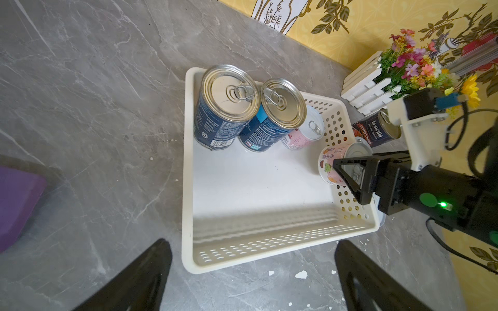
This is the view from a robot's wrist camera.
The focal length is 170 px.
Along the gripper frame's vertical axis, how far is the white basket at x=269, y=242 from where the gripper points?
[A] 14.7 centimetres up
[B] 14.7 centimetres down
B
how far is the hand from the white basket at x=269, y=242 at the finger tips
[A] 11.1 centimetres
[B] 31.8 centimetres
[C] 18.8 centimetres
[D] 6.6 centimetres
C
